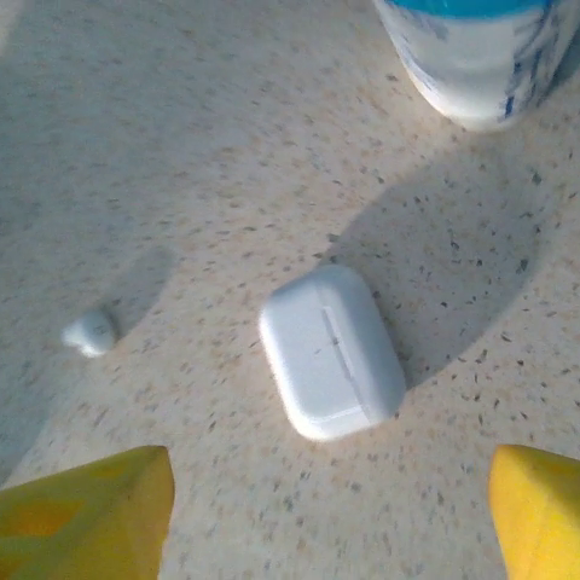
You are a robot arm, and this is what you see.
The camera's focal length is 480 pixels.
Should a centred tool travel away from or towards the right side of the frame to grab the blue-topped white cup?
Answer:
towards
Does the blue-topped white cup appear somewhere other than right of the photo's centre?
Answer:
no
